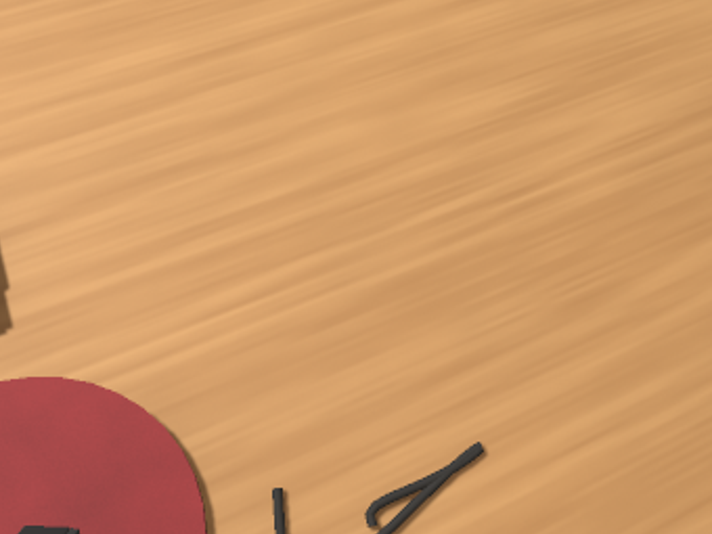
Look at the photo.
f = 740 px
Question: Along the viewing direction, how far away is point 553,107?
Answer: The depth is 29.9 cm.

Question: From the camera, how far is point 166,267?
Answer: Estimated at 25.7 cm.

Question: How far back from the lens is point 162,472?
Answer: Its depth is about 22.5 cm.

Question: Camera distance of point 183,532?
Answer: About 21.8 cm.

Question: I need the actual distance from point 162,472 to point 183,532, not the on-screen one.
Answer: Straight line: 1.9 cm.

